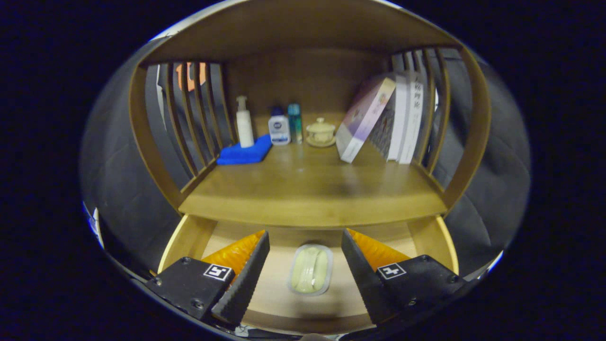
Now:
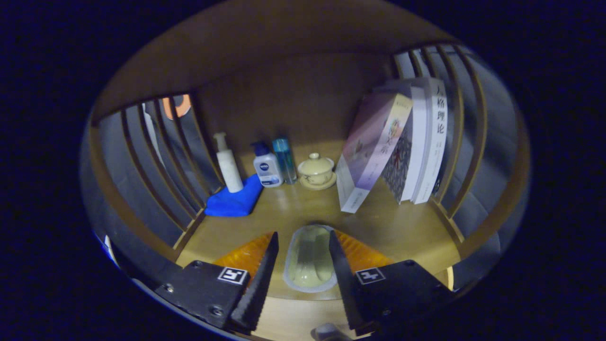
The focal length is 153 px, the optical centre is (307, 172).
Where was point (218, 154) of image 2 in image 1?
[238, 113]
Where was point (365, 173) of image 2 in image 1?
[360, 127]
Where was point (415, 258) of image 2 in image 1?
[403, 196]
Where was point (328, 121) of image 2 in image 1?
[334, 97]
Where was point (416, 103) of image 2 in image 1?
[399, 85]
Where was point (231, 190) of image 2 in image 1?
[242, 145]
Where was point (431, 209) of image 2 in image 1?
[413, 168]
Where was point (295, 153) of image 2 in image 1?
[303, 118]
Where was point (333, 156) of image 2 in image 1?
[335, 123]
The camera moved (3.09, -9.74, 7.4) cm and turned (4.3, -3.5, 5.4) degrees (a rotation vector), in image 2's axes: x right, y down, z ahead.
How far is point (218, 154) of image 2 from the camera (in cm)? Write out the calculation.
Match in image 1: (238, 113)
Lens distortion: too large to triangulate
Depth ~ 34.3 cm
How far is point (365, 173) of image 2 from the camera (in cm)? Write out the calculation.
Match in image 1: (360, 127)
Lens distortion: too large to triangulate
Depth ~ 22.0 cm
